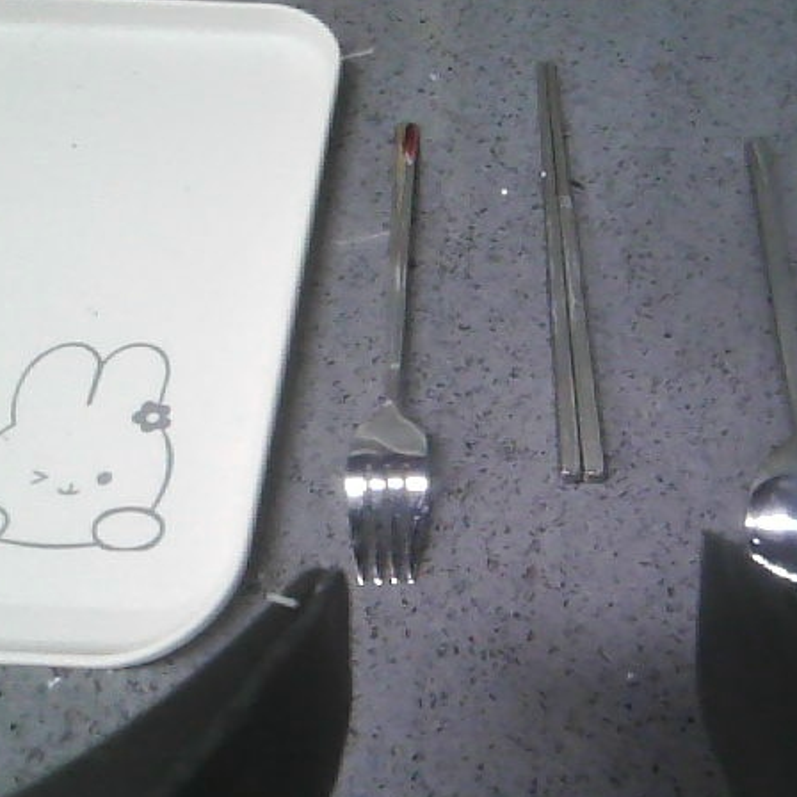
<question>You're looking through the wrist camera. How would you move to aim straight at the spoon handle located at (760,162)?</question>
<answer>Right 91 millimeters, up 33 millimeters.</answer>
<question>Does aligning the hand with the fork involve moving right?</question>
<answer>Nope.</answer>
<question>Determine if the end effector, advanced 70 millimeters along its pointing direction, would still be short of the fork.</question>
<answer>Yep.</answer>
<question>Along the approach direction, how far must the gripper still advance to reach the spoon handle located at (760,162)?</question>
<answer>252 millimeters.</answer>
